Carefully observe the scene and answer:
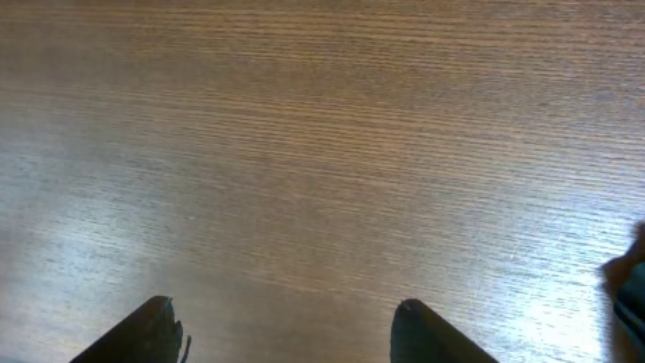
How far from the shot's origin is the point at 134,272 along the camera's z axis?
1.012 feet

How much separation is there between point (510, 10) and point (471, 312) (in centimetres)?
16.2

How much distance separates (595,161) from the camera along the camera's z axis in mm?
226

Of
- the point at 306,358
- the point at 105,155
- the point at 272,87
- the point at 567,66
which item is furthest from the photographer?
the point at 306,358

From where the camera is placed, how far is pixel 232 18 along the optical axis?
234 millimetres

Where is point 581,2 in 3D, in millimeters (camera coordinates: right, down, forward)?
(113, -79, 203)

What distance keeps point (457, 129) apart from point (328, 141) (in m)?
0.066

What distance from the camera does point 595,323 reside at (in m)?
0.254

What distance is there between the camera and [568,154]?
0.227 m

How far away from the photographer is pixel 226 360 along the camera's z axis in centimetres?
31.8

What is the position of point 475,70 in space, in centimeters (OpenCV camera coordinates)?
(7.3, -5.4, 22.1)

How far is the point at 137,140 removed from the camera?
272mm

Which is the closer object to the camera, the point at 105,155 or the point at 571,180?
the point at 571,180

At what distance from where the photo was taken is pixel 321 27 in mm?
227

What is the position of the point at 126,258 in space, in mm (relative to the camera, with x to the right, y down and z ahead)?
(-136, 54, 306)

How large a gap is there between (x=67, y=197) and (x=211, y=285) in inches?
4.60

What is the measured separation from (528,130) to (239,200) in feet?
0.526

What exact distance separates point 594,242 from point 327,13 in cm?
17.6

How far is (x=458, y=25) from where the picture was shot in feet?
0.707

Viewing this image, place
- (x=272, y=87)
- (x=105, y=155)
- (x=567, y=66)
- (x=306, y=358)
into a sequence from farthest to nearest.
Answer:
1. (x=306, y=358)
2. (x=105, y=155)
3. (x=272, y=87)
4. (x=567, y=66)

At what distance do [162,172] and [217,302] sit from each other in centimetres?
9.4

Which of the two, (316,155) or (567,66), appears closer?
(567,66)
